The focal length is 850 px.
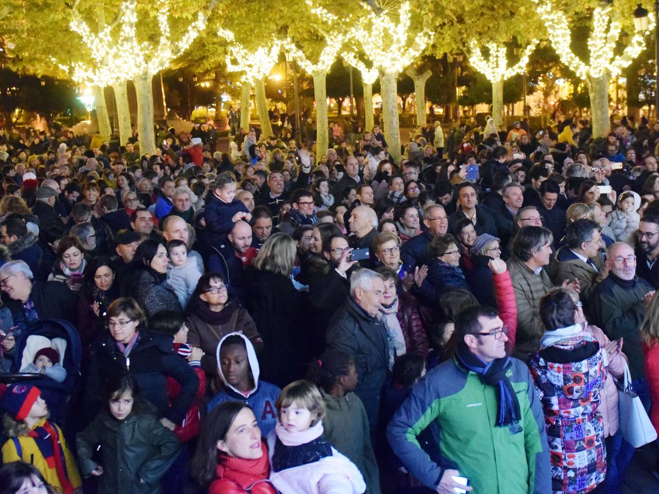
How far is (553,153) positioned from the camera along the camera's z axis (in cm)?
1586

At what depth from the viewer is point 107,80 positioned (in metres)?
26.0

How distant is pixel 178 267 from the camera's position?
680 centimetres

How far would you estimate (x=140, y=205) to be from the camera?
1081 cm

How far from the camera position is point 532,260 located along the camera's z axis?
20.2ft

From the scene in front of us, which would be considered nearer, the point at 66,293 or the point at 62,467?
the point at 62,467

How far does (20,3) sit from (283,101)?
100 ft

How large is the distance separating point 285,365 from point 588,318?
221cm

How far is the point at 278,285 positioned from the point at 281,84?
1996 inches

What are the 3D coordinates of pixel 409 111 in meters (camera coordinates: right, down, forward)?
(5.18, -8.78, 54.79)

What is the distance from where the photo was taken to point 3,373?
5.52 metres

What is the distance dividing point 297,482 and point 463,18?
27.2 metres

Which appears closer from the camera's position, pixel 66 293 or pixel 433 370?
pixel 433 370

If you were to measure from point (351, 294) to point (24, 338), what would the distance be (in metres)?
2.20

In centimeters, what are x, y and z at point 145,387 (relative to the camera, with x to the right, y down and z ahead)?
(-111, 85, 520)

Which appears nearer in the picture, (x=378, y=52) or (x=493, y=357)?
(x=493, y=357)

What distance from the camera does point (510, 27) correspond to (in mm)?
26800

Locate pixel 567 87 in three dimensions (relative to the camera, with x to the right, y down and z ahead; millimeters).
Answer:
(16206, -10893, 57206)

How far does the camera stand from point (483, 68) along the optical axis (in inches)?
1209

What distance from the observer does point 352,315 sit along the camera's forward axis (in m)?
5.36

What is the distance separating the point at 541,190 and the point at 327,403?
5972 millimetres

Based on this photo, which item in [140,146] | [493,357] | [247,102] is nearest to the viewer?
[493,357]

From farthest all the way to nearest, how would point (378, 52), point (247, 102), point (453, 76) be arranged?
point (453, 76) > point (247, 102) > point (378, 52)
